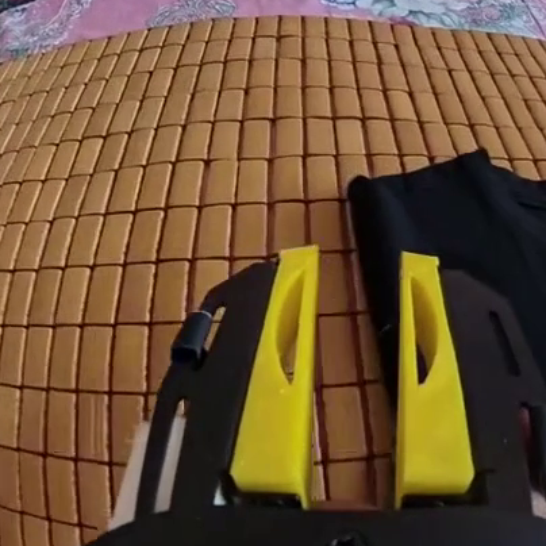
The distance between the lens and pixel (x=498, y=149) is 29.3 cm.
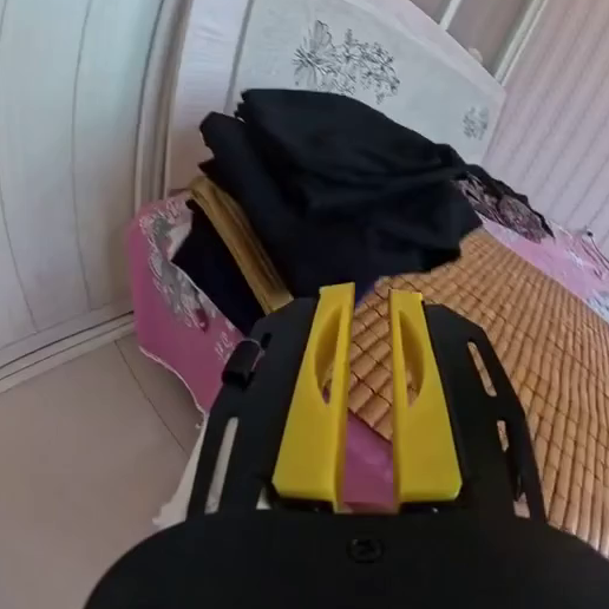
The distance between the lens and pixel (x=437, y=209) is 39.1 cm.
